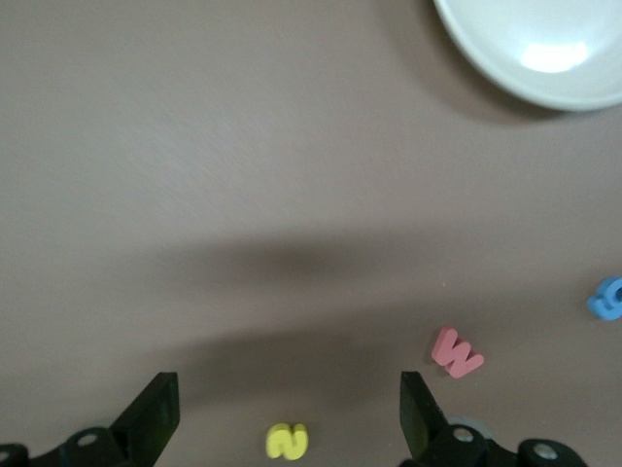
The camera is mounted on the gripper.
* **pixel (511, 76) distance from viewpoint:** 224mm
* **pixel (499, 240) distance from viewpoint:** 258mm
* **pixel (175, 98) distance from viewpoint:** 216mm
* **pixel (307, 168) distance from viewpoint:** 232mm
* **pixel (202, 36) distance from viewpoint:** 216mm
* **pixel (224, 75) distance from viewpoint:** 220mm
